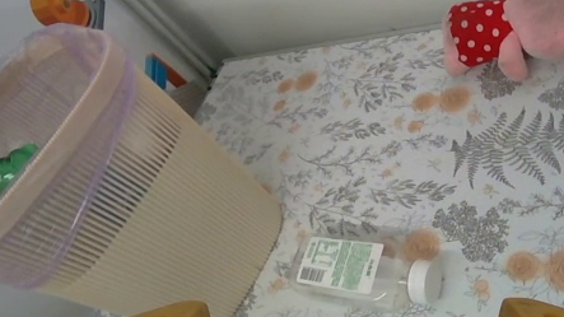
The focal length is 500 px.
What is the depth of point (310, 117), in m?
0.734
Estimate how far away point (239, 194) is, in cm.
56.5
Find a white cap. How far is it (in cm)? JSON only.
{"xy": [424, 280], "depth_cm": 45.8}
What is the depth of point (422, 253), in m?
0.522
